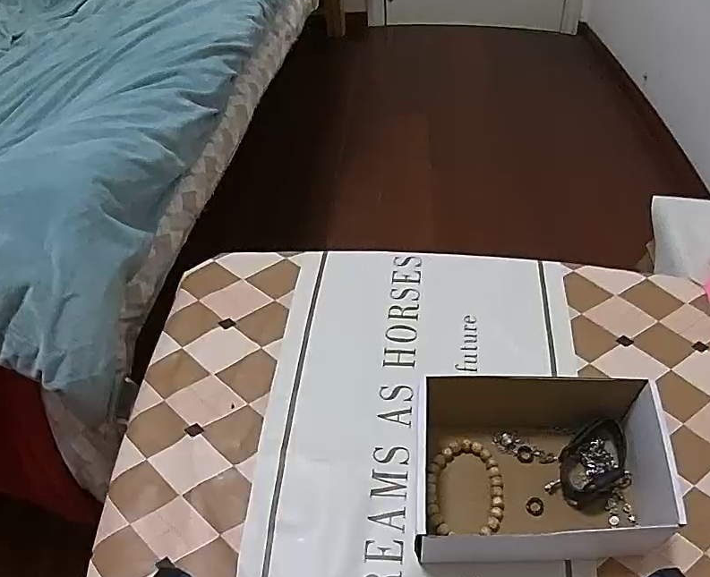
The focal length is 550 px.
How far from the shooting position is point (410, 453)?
422mm

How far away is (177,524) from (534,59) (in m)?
2.164

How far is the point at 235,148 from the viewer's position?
88.6cm

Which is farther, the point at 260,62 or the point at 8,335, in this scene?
the point at 260,62

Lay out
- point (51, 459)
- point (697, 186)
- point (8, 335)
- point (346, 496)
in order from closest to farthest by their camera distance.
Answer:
point (346, 496) < point (8, 335) < point (51, 459) < point (697, 186)

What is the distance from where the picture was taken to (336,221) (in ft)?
4.411

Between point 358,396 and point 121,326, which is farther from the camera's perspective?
point 121,326

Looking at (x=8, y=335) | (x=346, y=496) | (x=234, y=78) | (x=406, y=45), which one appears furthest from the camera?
(x=406, y=45)

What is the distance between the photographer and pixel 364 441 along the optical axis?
43.4cm

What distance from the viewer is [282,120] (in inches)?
68.40

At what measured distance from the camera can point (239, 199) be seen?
144.4cm

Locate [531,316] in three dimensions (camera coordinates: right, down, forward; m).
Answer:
(0.169, 0.023, 0.512)

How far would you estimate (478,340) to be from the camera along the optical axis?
19.54 inches

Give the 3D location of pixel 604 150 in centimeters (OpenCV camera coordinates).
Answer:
(73.8, -45.5, 153.0)

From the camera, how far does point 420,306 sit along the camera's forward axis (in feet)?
1.737

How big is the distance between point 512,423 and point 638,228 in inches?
42.53

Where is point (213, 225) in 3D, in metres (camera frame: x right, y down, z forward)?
(-0.361, -0.170, 1.380)

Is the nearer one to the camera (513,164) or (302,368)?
(302,368)

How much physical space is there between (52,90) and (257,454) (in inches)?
29.77

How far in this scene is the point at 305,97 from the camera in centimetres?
184.5

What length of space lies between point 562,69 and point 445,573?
2.087 metres

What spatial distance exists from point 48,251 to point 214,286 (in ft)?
0.600

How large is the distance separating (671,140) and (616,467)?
146.0 centimetres
